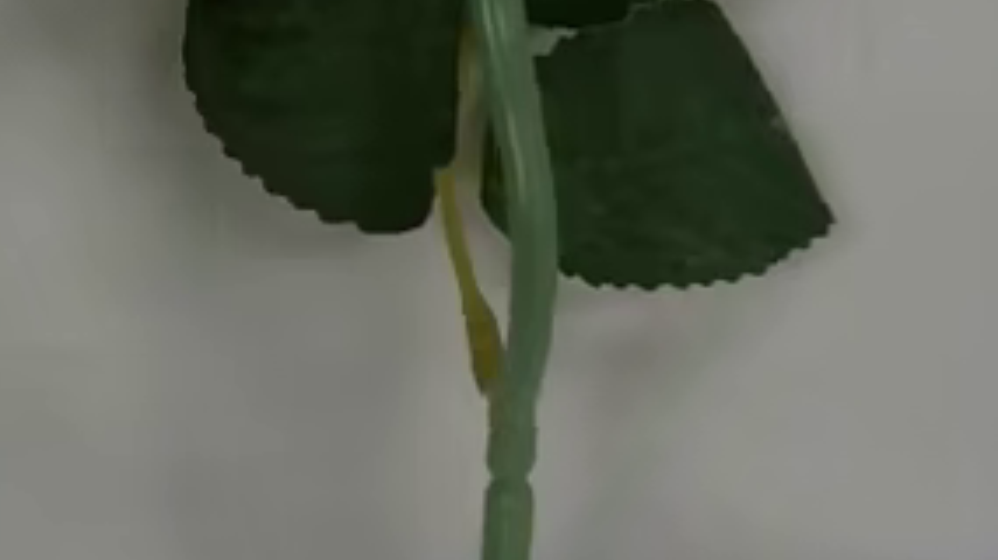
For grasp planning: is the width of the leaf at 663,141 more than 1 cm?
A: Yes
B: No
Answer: A
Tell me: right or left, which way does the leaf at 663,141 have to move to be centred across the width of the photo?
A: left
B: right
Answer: A
